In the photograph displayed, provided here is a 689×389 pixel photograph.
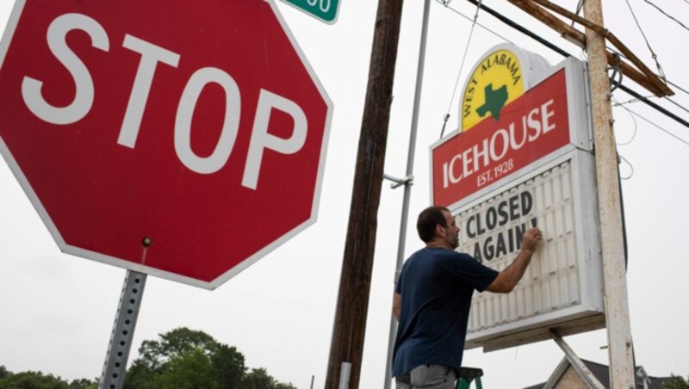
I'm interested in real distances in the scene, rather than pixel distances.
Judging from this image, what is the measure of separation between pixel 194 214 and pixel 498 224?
148 inches

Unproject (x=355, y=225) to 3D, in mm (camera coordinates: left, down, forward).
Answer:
(-77, 218, 4496)

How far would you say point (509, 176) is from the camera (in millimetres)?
5340

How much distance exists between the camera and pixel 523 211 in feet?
16.5

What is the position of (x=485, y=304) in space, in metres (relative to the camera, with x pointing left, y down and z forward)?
(-1.18, 0.92, 5.30)

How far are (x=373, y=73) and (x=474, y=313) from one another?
2.20 m

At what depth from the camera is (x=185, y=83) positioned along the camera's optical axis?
2.10 m

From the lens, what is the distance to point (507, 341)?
5.23 metres

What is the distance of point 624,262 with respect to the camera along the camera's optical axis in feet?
15.4

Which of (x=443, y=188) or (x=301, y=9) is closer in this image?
(x=301, y=9)

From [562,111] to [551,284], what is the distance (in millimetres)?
1438

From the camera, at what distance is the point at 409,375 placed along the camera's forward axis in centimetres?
398

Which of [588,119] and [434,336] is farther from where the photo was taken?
[588,119]

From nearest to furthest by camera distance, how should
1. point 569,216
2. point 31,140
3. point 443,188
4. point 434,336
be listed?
1. point 31,140
2. point 434,336
3. point 569,216
4. point 443,188

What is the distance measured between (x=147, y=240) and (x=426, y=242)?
2899mm

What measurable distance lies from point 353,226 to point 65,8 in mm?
2839

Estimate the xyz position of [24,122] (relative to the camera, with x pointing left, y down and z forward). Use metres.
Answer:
(0.88, -0.20, 1.74)

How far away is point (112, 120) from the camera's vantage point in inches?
75.4

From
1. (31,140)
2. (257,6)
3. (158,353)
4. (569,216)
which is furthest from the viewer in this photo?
(158,353)

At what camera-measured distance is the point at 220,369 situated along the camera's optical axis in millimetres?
61656

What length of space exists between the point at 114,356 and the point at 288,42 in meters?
1.33

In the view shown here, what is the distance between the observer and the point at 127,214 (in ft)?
6.06

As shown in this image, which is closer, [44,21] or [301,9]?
[44,21]
